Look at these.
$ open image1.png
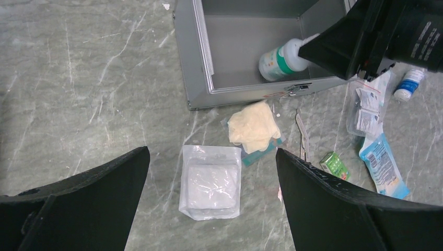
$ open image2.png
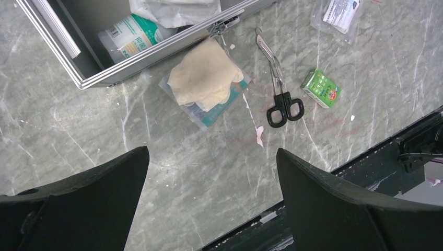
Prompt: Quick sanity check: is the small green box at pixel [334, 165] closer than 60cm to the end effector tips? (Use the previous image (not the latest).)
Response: Yep.

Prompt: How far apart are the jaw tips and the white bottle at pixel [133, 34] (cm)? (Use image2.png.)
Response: Distance is 15.5cm.

